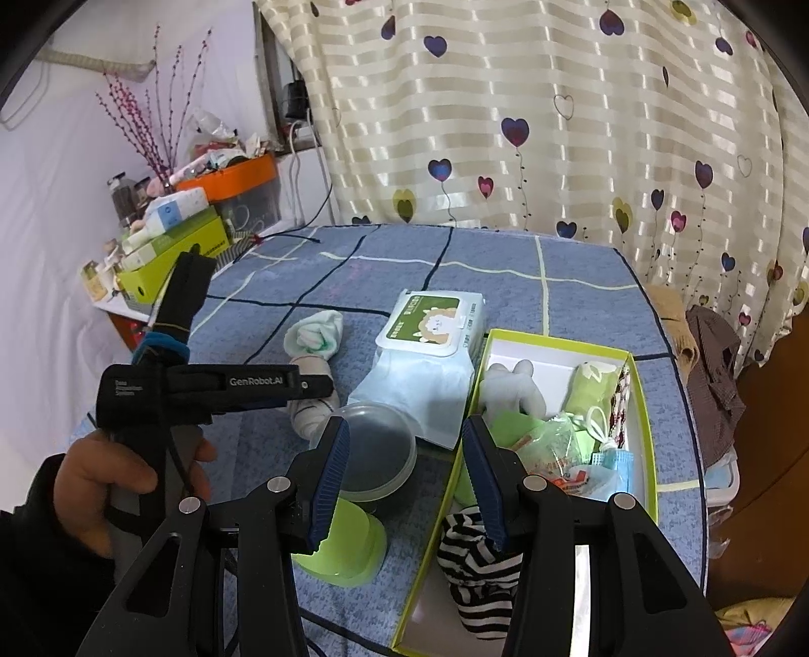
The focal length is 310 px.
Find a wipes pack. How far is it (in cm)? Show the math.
Pixel: (428, 345)
Edge pixels: (379, 333), (473, 376)
Apparent size = √((473 − 379)² + (376 − 333)²) = 103 px
True size ≈ 8.2 cm
Depth = focal length × true size ÷ apparent size = 310 × 8.2 ÷ 103 = 24.7 cm
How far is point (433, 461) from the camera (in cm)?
23.4
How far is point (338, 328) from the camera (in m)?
0.33
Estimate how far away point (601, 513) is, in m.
0.06
